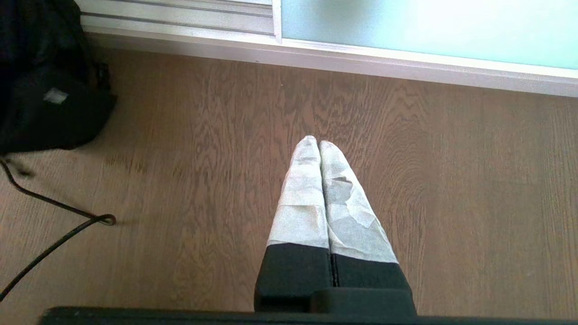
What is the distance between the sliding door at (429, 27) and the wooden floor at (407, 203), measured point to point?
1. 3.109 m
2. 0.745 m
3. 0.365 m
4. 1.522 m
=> 3.
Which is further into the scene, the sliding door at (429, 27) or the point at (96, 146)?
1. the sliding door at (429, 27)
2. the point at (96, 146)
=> 2.
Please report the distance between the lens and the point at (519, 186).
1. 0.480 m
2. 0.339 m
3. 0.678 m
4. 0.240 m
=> 3.
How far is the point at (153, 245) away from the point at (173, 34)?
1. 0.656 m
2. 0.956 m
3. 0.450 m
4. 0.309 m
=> 3.
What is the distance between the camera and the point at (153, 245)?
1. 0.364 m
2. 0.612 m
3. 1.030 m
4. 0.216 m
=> 2.
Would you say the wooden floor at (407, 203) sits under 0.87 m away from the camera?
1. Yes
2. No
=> 1.
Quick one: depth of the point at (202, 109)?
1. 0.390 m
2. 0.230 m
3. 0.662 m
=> 3.
